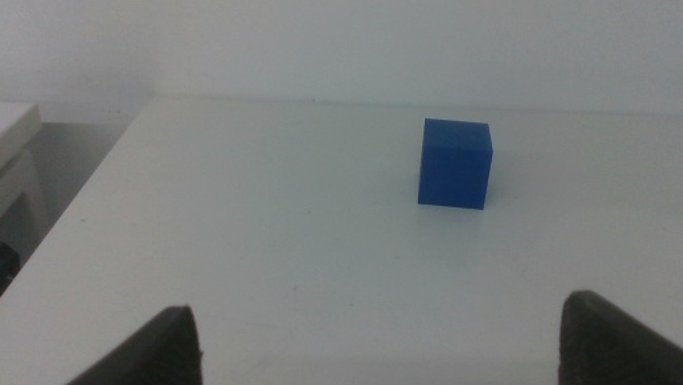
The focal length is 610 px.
the blue cube at x=457, y=142 measured width = 50 millimeters
camera-to-blue cube at x=457, y=142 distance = 448 millimeters
